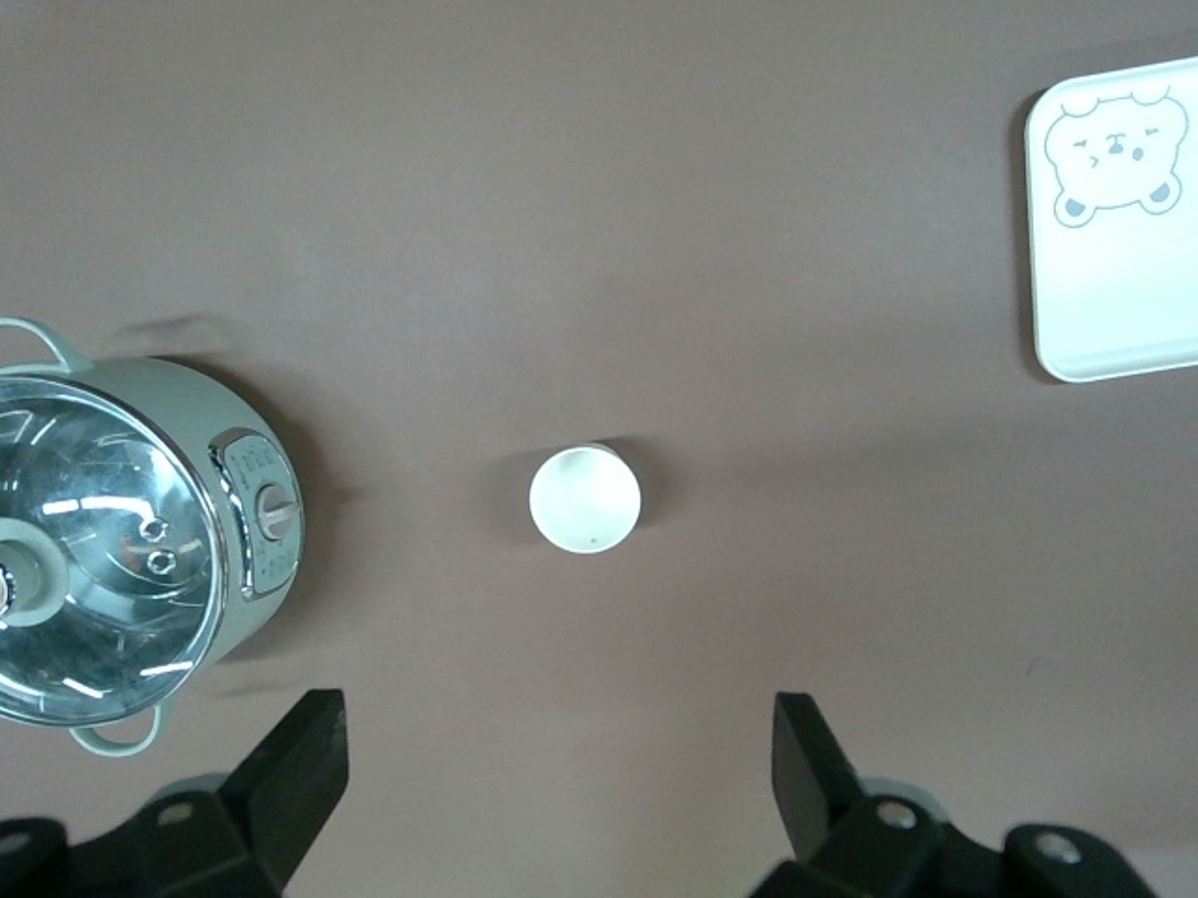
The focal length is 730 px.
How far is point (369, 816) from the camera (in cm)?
65.1
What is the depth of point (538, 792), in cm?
64.1
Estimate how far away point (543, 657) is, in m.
0.619
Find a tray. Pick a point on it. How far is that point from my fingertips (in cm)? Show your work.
Where the fingertips would meet: at (559, 731), depth ≈ 16.4 cm
Tray: at (1116, 225), depth ≈ 54.2 cm
Ahead = object depth - fingertip depth = 54.2 - 16.4 = 37.8 cm
Right of the fingertips ≈ 39.6 cm
Down from the fingertips ≈ -23.7 cm
Distance = √(ahead² + right² + down²) = √(37.8² + 39.6² + (-23.7)²) = 59.7 cm
